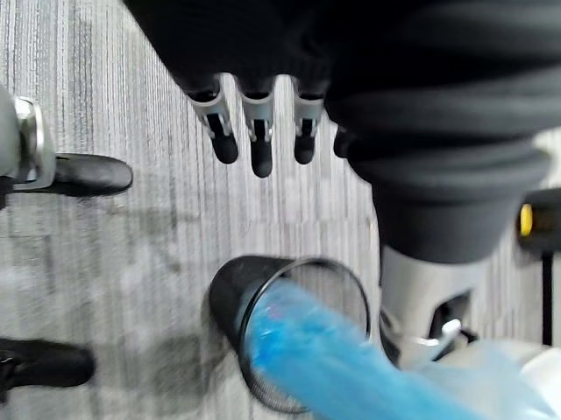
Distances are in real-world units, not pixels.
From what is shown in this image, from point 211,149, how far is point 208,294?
0.958 ft

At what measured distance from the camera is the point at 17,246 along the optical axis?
39.6 centimetres

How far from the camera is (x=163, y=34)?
60 mm

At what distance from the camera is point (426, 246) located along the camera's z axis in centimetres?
6.4

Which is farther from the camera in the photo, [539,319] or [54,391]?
[539,319]

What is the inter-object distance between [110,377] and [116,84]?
1.662 ft

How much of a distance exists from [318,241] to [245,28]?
62.4cm

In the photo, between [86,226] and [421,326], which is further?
[86,226]

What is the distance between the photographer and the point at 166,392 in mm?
493

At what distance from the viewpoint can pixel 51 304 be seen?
1.358ft

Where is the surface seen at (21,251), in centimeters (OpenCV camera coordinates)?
(-40.6, 5.3, 39.9)

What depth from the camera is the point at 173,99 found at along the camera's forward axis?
19.86 inches

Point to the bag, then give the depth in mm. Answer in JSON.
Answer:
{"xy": [324, 359], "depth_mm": 235}

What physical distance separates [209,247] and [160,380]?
0.256 m

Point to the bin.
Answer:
[230,306]

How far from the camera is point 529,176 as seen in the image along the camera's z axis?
5.4cm

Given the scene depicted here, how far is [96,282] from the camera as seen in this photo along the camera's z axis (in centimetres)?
44.4

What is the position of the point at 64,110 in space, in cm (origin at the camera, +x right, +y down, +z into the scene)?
(-36.4, -17.2, 42.9)

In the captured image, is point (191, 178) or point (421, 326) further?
point (191, 178)
